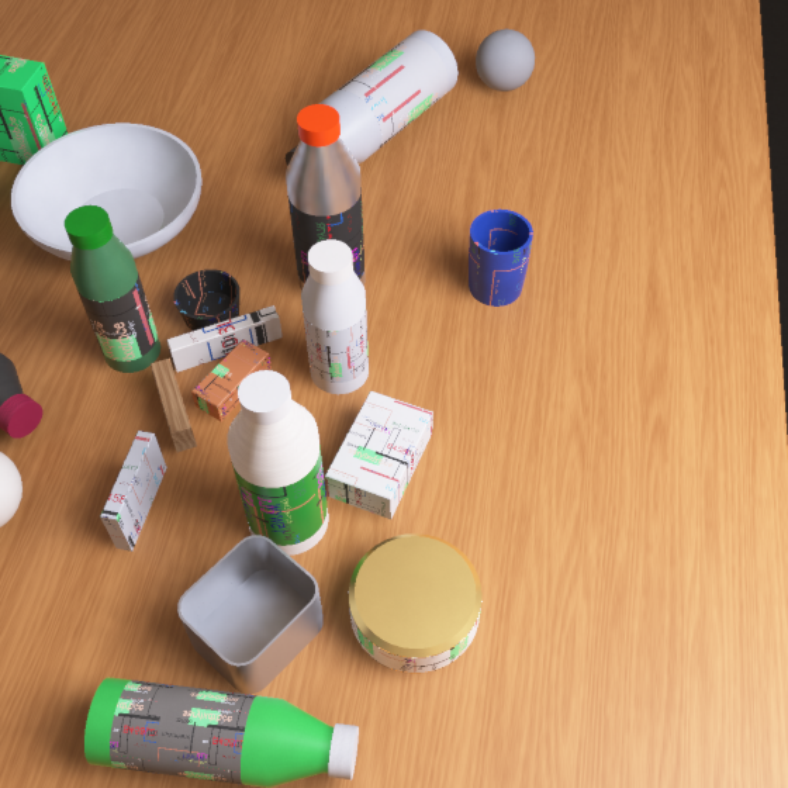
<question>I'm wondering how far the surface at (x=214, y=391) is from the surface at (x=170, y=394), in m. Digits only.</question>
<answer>0.032</answer>
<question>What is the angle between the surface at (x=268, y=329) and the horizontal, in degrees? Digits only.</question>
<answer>90</answer>
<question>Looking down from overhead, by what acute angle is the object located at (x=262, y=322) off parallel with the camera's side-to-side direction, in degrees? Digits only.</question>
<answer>23</answer>
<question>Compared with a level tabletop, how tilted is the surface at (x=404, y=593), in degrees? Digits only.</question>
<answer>0</answer>
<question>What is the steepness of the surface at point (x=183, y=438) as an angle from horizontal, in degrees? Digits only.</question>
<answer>89</answer>
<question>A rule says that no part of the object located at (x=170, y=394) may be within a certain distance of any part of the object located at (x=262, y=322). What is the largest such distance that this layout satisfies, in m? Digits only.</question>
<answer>0.005</answer>
